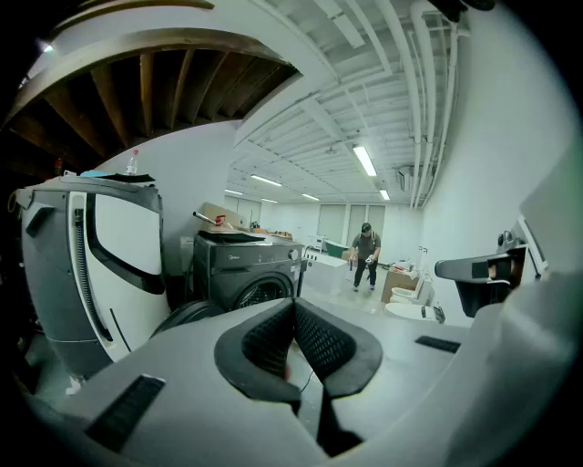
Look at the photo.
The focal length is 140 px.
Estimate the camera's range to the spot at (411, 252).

414.9 centimeters

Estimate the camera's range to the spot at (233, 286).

64.8 centimeters

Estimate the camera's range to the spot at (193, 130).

145.5 centimeters

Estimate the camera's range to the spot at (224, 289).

61.6 centimeters

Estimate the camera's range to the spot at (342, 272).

296.0 centimeters

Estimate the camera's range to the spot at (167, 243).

149.7 centimeters

